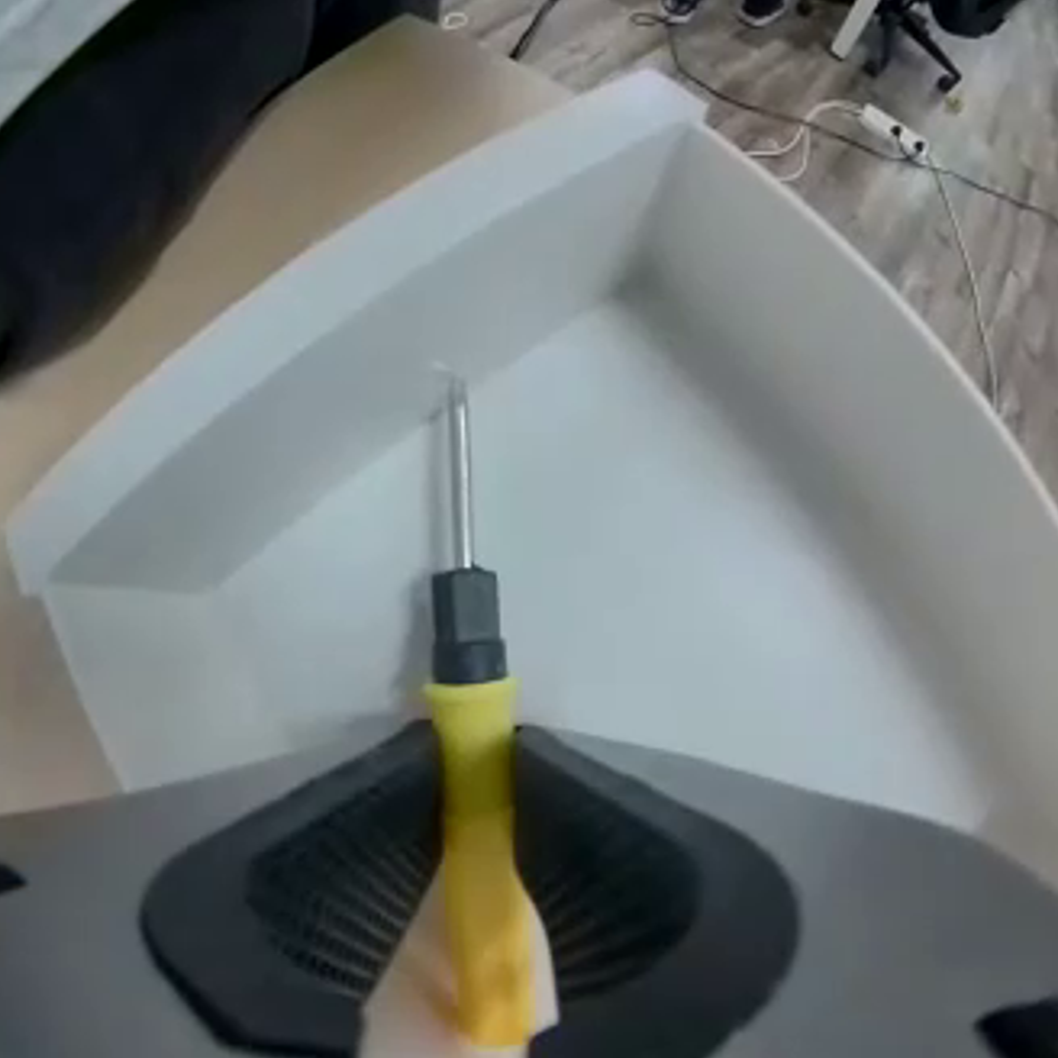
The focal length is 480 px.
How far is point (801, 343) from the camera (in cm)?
10.2
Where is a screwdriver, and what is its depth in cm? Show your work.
Pixel: (475, 666)
Edges: (434, 714), (515, 708)
Apparent size = sqrt((515 - 434)^2 + (714 - 708)^2) = 81 px
Actual size ≈ 1.8 cm
Depth = focal length * actual size / apparent size = 480 * 1.8 / 81 = 10.7 cm
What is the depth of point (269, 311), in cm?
8.4
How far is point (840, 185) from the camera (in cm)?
97.7
